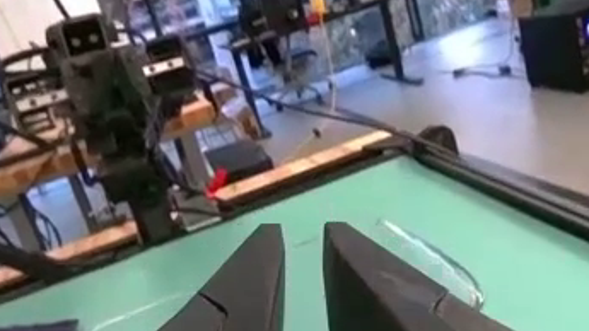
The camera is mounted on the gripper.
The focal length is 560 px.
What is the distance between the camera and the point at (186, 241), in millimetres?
656mm

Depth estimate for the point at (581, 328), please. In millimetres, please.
381mm

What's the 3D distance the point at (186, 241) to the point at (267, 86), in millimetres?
3332mm

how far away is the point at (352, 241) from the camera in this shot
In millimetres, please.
93mm

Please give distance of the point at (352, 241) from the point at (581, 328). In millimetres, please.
355mm

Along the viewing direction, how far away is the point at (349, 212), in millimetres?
620mm

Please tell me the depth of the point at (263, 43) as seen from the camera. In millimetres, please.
3772mm

